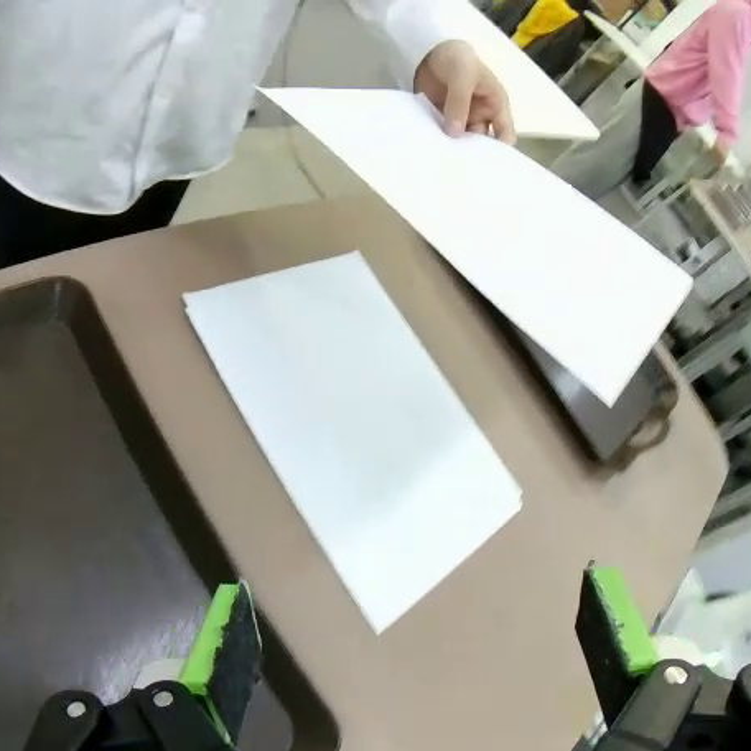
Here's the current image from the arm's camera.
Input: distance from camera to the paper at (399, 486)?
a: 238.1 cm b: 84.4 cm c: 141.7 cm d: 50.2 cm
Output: d
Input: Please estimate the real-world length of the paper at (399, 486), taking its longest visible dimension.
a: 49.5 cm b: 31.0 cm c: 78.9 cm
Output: b
